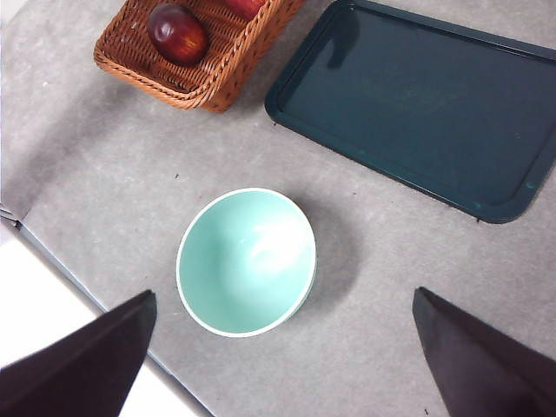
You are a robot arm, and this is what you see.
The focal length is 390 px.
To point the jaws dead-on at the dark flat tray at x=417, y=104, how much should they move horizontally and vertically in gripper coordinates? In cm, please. right by 12.3 cm, then up by 2.9 cm
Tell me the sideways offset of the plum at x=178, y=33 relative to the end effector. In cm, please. left by 11.6 cm
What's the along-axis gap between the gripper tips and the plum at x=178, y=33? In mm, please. around 363 mm
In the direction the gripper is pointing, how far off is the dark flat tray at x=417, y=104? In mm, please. around 272 mm
